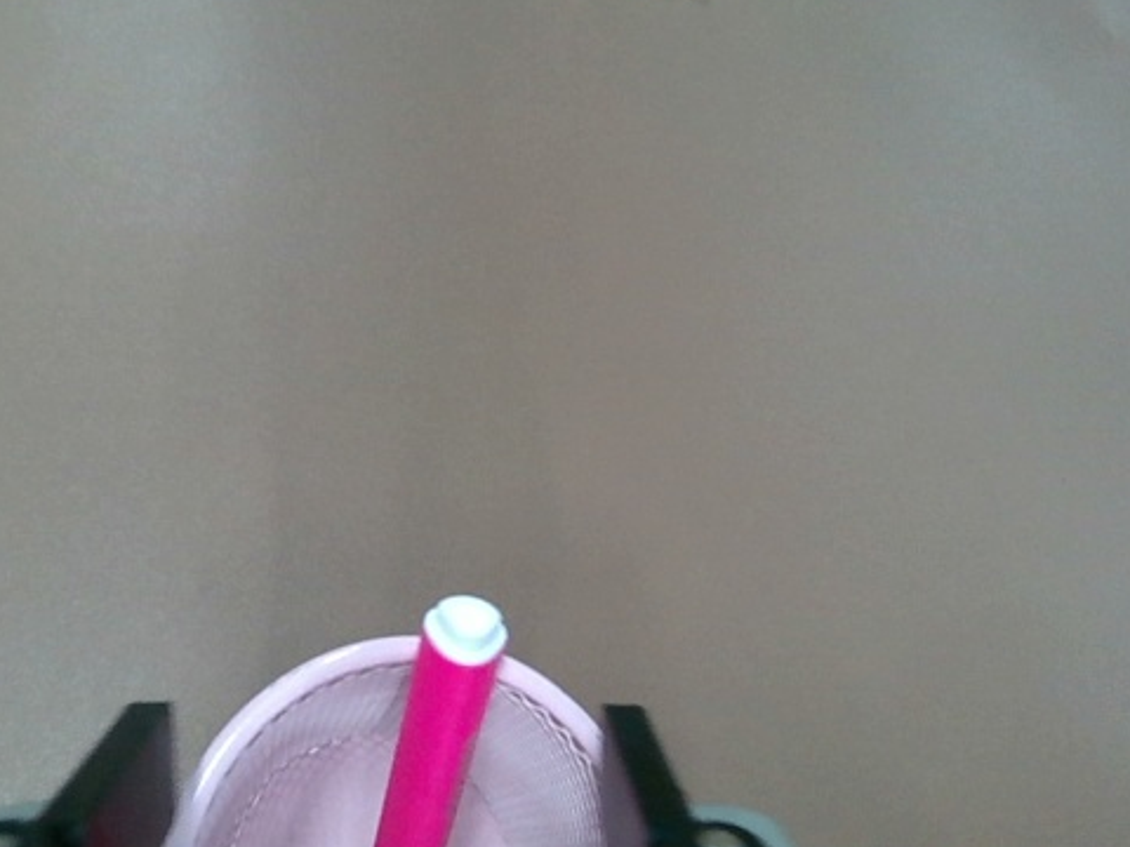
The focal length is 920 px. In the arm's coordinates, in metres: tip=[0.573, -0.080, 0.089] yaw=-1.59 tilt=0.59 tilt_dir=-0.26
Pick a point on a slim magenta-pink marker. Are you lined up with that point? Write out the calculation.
Slim magenta-pink marker: at (429, 784)
Spot straight below the gripper: (362, 774)
Offset right in the image ≈ 0.010 m
Offset up in the image ≈ -0.006 m
Image right, in the arm's axes = (cos(yaw), sin(yaw)) = (cos(-1.59), sin(-1.59)) = (-0.019, -1.000)
Image up, in the arm's axes = (-sin(yaw), cos(yaw)) = (1.000, -0.019)
Move = offset right * image right + offset up * image up = 0.010 * (-0.019, -1.000) + (-0.006) * (1.000, -0.019) = (-0.006, -0.010) m
Goal = tip + move = (0.573, -0.080) + (-0.006, -0.010) = (0.567, -0.090) m
Distance to move = sqrt((-0.006)^2 + (-0.010)^2) = 0.012 m
Lined up (within 0.02 m)? 0.012 < 0.02, so yes
